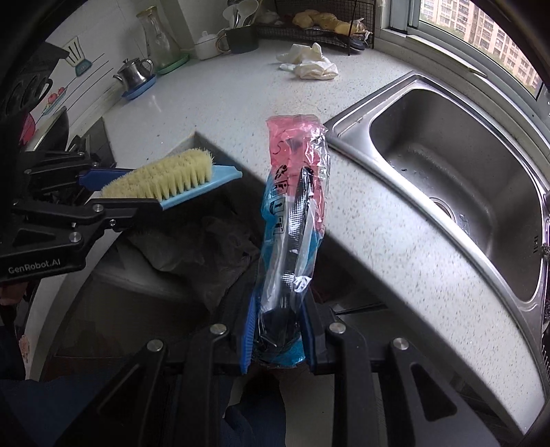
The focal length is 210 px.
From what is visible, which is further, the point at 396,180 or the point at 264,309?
the point at 396,180

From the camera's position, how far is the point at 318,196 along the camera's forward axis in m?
0.11

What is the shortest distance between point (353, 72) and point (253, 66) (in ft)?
0.77

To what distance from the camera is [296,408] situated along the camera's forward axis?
0.72m

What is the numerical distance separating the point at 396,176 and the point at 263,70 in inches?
14.79

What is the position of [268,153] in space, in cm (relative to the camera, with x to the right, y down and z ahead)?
(-1.2, -10.0, 24.2)

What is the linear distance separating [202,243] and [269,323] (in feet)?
2.08

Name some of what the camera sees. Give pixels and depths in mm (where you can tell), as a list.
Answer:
- sink [464, 172]
- red-and-blue plastic packet [296, 206]: 105 mm

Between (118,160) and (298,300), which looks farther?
(118,160)

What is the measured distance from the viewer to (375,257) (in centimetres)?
18.0

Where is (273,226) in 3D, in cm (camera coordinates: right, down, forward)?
(-0.2, -0.4, 11.0)

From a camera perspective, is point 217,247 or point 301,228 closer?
point 301,228

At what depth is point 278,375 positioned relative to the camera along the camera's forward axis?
31.10 inches

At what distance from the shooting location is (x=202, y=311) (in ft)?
2.69

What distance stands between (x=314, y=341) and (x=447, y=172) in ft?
1.94

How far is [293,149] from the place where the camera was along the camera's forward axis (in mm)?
118

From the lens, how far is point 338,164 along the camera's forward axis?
0.734ft

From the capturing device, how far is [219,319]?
0.264 ft
